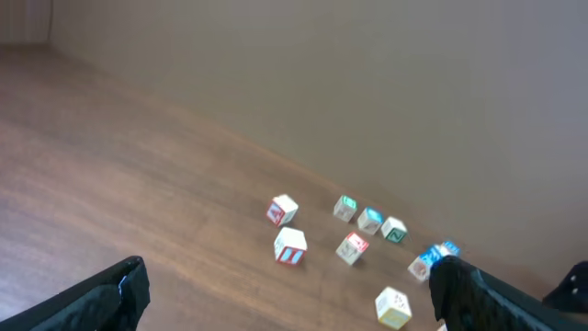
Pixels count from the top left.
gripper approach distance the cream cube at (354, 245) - 25.8 cm
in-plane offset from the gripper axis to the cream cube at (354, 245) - right: 8.3 cm / down: 21.2 cm
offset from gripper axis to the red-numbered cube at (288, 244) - left: 0.7 cm / down: 16.9 cm
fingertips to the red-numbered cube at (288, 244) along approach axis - 21.0 cm
